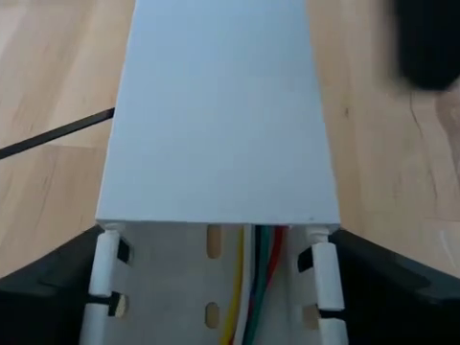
- offset from gripper axis to the white slotted duct at [172, 286] (centimeters; count right and down as positive): [-1.7, 2.2]
